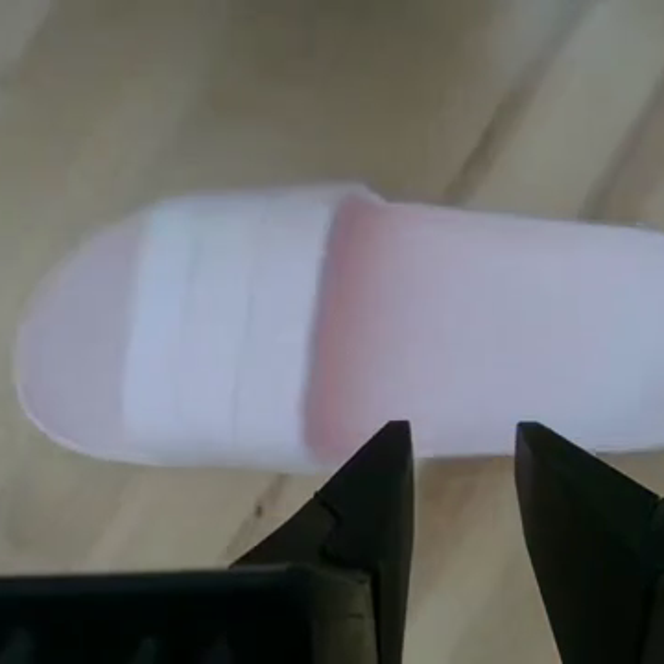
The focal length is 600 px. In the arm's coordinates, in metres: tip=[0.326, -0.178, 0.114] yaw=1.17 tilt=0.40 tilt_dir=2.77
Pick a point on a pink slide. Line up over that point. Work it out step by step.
Pink slide: at (266, 321)
Where the gripper would land: (441, 405)
Error right in the image ~ -0.057 m
Error up in the image ~ 0.029 m
Image right, in the arm's axes = (cos(yaw), sin(yaw)) = (cos(1.17), sin(1.17)) = (0.390, 0.921)
Image up, in the arm's axes = (-sin(yaw), cos(yaw)) = (-0.921, 0.390)
Move = error right * image right + error up * image up = -0.057 * (0.390, 0.921) + 0.029 * (-0.921, 0.390) = (-0.049, -0.041) m
Goal = tip + move = (0.326, -0.178) + (-0.049, -0.041) = (0.277, -0.219) m
Length of the move = sqrt((-0.049)**2 + (-0.041)**2) = 0.064 m
Lined up before the move (within 0.02 m)? 0.064 >= 0.02, so no
